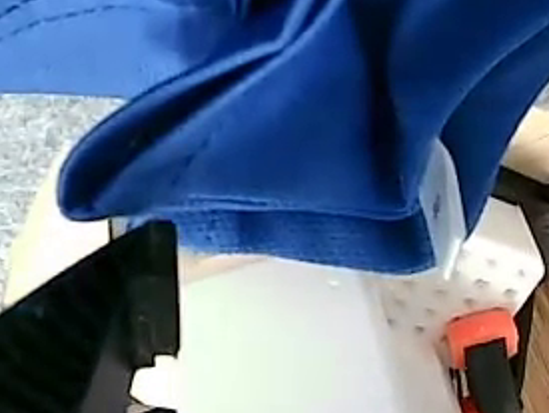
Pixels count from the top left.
Q1. Does the gap between the lens and the spot at (524, 178) exceed 0.5m? Return a boolean.
A1. false

Q2. Does the gap between the lens and the spot at (98, 312) exceed 0.2m? Return a boolean.
A2. false

Q3. Does the gap between the lens and the spot at (64, 364) exceed 0.2m? Return a boolean.
A3. false

Q4. Does the gap between the lens and the spot at (456, 30) exceed 0.36m? Return a boolean.
A4. false

Q5. Does the gap between the lens and the spot at (490, 350) exceed 0.36m? Return a boolean.
A5. false

Q6. Does the gap between the lens and the spot at (438, 84) exceed 0.4m? Return a boolean.
A6. false

Q7. Quick one: depth of the spot at (122, 288)?
A7. around 0.120m

Q8. What's the length of the vector from the spot at (438, 84) to the spot at (490, 350)?
A8. around 0.092m

